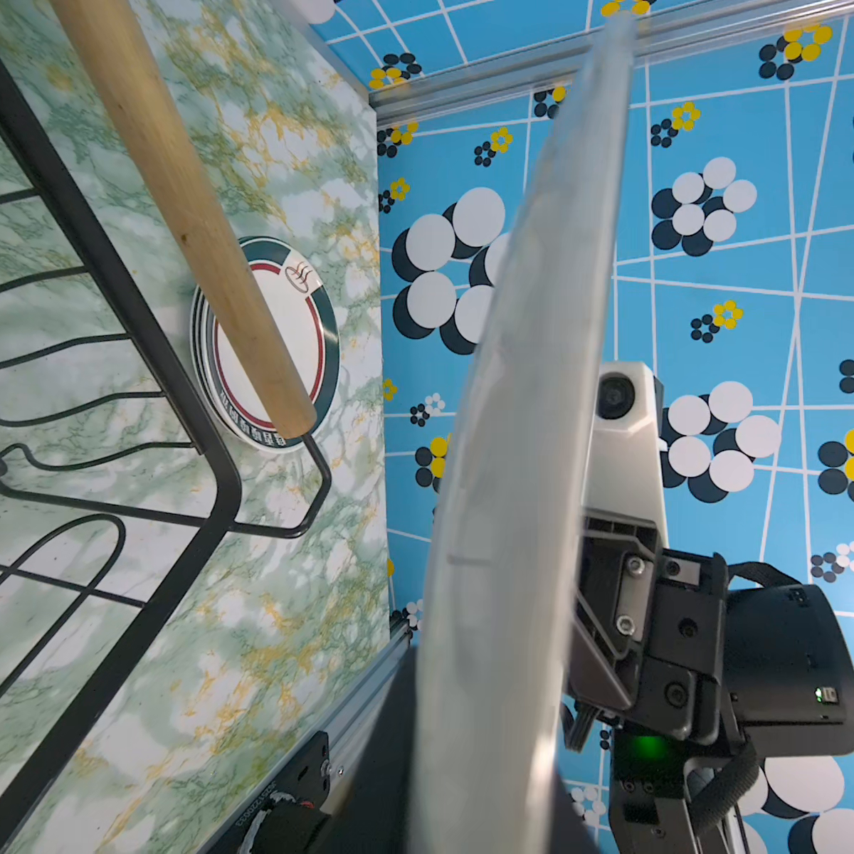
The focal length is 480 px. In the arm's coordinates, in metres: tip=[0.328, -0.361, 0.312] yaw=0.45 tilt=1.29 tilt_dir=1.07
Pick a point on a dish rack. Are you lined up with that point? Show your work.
Dish rack: at (102, 265)
Spot straight below the gripper: left of the image
Error right in the image ≈ 0.022 m
Error up in the image ≈ 0.106 m
Image right, in the arm's axes = (cos(yaw), sin(yaw)) = (cos(0.45), sin(0.45)) = (0.900, 0.435)
Image up, in the arm's axes = (-sin(yaw), cos(yaw)) = (-0.435, 0.900)
Move = error right × image right + error up × image up = 0.022 × (0.900, 0.435) + 0.106 × (-0.435, 0.900) = (-0.026, 0.105) m
New position = tip + move = (0.328, -0.361) + (-0.026, 0.105) = (0.302, -0.256) m
Distance to move = √((-0.026)² + 0.105²) = 0.108 m
Lined up (within 0.02 m)? 0.108 ≥ 0.02, so no
